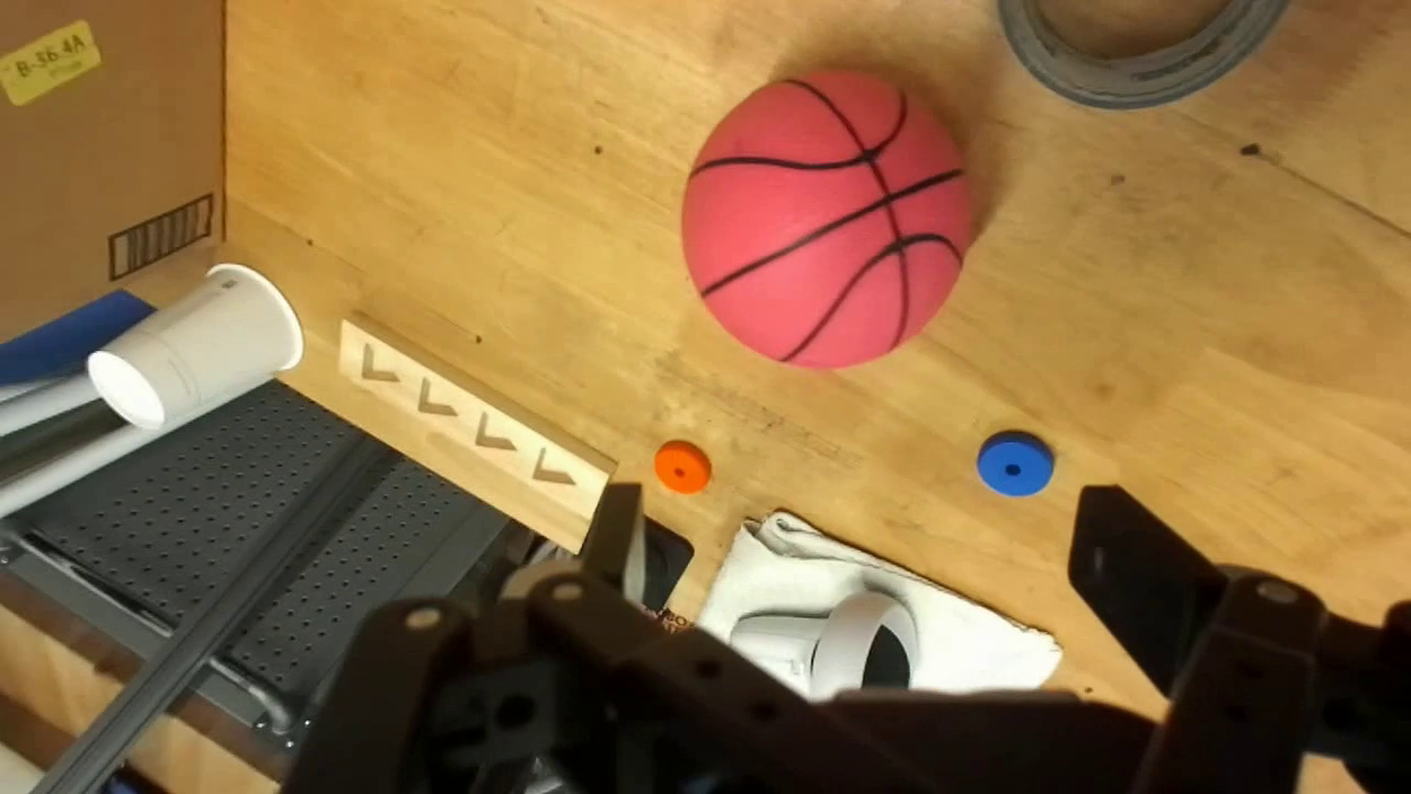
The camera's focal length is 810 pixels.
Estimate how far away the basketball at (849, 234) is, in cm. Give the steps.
Physical span: about 11.2 cm
Endpoints: (706, 141), (946, 298)
Span in pixels = sqrt((946 - 706)^2 + (298 - 141)^2) = 287 px
Distance = focal length * physical span / span in pixels = 810 * 11.2 / 287 = 31.6 cm
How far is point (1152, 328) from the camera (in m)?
0.374
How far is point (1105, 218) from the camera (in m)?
0.356
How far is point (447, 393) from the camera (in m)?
0.557
